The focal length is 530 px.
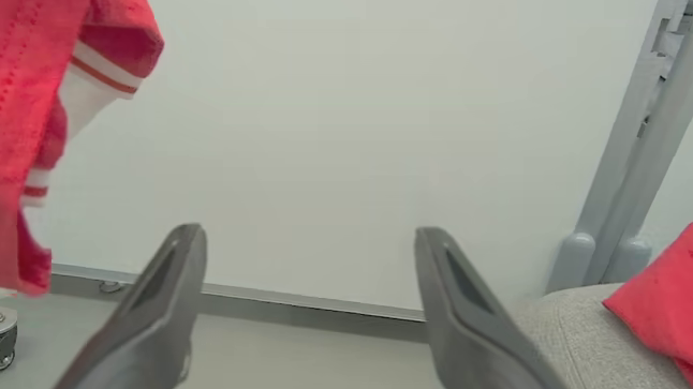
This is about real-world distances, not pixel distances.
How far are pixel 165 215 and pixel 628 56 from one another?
1.952 ft

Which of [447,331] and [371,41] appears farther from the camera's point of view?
[371,41]

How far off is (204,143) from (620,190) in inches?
20.37

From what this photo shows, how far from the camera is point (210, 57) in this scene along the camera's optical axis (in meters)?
0.61

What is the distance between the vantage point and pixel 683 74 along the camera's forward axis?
0.60 meters

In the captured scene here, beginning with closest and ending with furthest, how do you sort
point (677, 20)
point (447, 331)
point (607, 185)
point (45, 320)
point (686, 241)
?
point (447, 331) → point (686, 241) → point (677, 20) → point (607, 185) → point (45, 320)

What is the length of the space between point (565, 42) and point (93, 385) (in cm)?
61.7

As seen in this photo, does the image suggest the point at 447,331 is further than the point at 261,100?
No

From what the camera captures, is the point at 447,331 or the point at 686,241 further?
the point at 686,241

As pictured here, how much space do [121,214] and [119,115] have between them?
0.15 m

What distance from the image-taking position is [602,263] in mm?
710

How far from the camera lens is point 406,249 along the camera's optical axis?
2.354ft

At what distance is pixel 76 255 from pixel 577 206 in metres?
0.70

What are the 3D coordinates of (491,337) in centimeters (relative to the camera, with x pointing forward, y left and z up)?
(8.0, -2.2, -2.1)

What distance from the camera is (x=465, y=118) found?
63.3cm

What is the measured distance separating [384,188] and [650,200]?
320 millimetres

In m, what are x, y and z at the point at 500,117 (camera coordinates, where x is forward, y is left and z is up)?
(0.630, -0.178, 0.089)

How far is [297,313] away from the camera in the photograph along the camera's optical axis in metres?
0.85

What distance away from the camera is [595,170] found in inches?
25.85

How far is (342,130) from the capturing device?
0.64 metres

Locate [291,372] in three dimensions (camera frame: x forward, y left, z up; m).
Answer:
(0.738, 0.078, -0.253)

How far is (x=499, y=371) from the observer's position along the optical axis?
0.08 m

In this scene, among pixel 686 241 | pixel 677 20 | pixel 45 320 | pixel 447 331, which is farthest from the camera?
pixel 45 320
